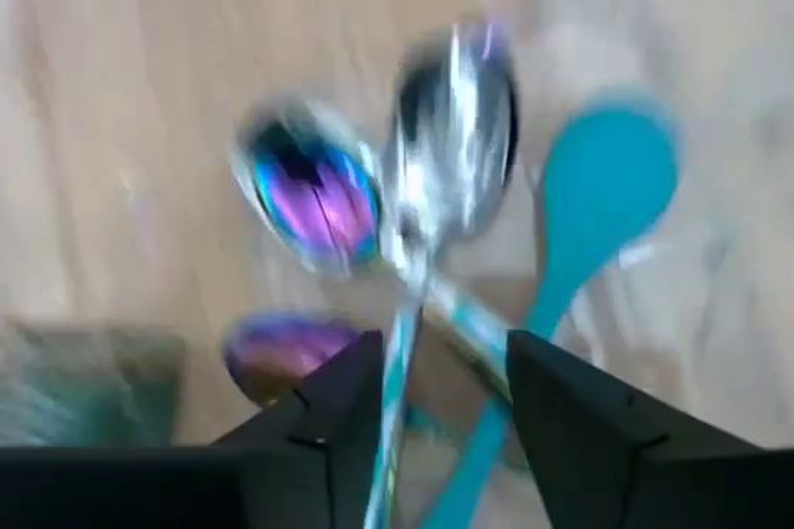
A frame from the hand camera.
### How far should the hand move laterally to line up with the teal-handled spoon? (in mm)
Right by 48 millimeters

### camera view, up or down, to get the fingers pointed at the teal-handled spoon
Up

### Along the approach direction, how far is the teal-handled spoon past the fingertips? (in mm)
37 millimeters

